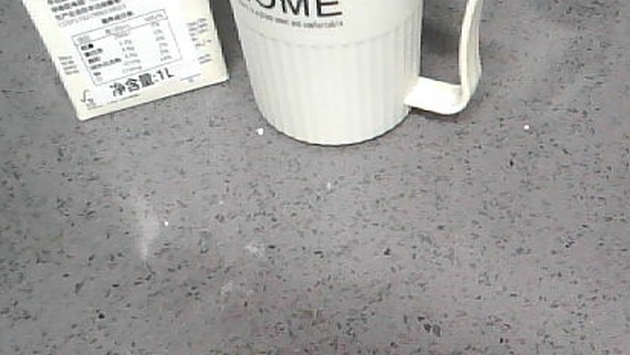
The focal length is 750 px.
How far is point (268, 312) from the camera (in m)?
0.281
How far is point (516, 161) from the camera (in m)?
0.330
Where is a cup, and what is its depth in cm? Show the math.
Location: (332, 26)
Edge pixels: (237, 30), (479, 30)
Size in the image = 479 - 237 = 242 px
Physical size ≈ 9.7 cm
Distance from the camera = focal length × physical size / size in the image = 750 × 9.7 / 242 = 30.1 cm
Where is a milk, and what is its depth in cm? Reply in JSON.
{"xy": [100, 8], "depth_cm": 30.4}
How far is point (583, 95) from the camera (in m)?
0.356
